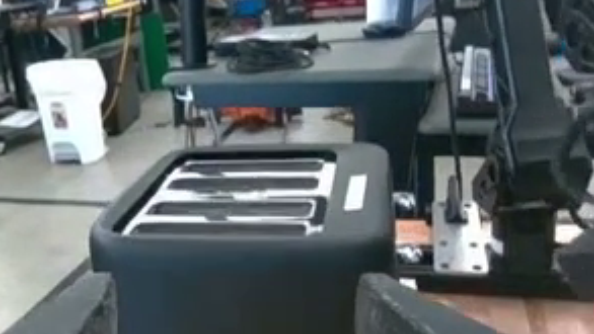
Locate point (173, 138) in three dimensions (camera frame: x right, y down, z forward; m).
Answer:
(-0.823, -0.188, 4.277)

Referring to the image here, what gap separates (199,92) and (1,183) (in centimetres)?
294.9

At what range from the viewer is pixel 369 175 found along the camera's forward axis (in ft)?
1.791

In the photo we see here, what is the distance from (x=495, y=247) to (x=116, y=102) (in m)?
3.991

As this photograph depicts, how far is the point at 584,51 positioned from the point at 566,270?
15.0 cm

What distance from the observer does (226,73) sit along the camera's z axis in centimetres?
111.4

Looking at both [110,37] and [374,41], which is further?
[110,37]

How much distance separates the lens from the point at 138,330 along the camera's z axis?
45.5 cm

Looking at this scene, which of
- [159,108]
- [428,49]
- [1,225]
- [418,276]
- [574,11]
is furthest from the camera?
[159,108]

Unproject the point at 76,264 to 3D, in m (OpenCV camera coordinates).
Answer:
(-0.920, 0.405, 2.619)

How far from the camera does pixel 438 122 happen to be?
106.3 centimetres

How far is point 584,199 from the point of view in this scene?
63.7cm

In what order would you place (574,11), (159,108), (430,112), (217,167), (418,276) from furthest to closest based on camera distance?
1. (159,108)
2. (430,112)
3. (418,276)
4. (217,167)
5. (574,11)

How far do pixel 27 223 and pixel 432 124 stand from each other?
2.515m

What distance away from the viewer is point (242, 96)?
1081 mm

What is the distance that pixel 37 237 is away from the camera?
287.9cm

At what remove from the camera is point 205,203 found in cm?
52.3

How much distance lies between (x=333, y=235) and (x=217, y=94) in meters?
0.696

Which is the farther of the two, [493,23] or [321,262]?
[493,23]

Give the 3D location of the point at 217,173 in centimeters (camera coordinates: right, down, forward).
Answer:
(-7.3, 0.6, 59.4)

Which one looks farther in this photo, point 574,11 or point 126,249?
point 574,11

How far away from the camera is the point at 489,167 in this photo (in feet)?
2.194

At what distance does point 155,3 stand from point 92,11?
59.4cm
